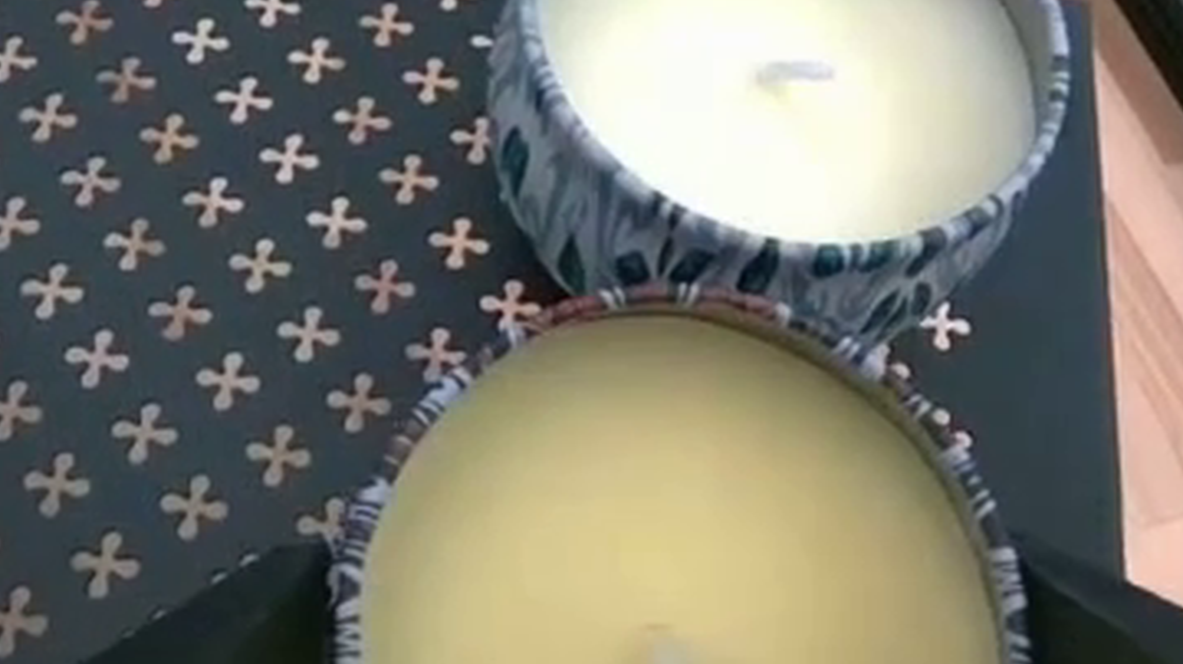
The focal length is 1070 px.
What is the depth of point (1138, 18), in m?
0.341
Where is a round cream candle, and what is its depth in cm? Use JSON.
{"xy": [787, 47], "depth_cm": 11.2}
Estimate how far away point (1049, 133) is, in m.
0.107
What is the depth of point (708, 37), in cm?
11.1
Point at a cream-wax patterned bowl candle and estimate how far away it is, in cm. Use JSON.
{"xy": [681, 662], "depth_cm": 8.8}
